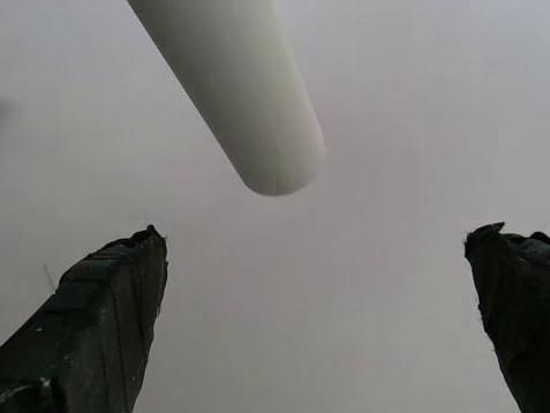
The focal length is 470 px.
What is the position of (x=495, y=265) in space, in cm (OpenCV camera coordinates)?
(4.2, 1.1, 8.9)

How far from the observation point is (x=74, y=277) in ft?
0.25

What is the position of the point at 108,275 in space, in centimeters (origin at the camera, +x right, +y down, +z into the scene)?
(-2.7, 1.1, 7.6)

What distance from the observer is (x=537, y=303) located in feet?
0.24

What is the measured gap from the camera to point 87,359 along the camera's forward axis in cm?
6.5

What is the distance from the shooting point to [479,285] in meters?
0.10

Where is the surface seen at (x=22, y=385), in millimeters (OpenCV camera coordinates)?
(-31, 22, 57)

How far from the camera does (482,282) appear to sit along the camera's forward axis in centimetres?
9.5

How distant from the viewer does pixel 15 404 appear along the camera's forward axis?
57 millimetres

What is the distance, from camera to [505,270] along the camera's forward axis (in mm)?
85

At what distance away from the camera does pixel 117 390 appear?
0.07 m

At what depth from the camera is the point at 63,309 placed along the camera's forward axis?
6.9 centimetres
